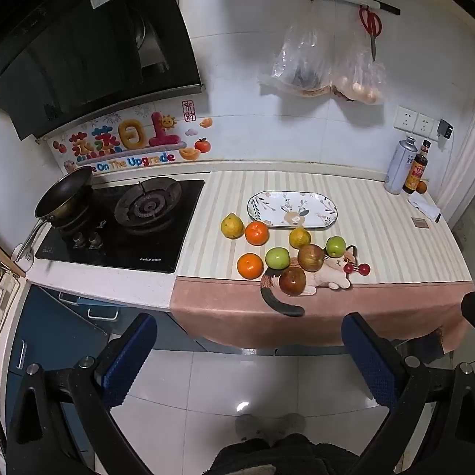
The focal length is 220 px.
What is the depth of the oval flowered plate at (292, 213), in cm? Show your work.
Actual span ≈ 28.0 cm
Opposite edges: (247, 207), (337, 211)
Span in the image = √((337 - 247)² + (211 - 207)²) = 90 px
Depth = focal length · actual span / span in the image = 220 · 28.0 / 90 = 68.4 cm
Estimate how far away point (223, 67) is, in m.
0.52
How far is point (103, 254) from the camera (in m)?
0.61
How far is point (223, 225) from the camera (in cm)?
60.0
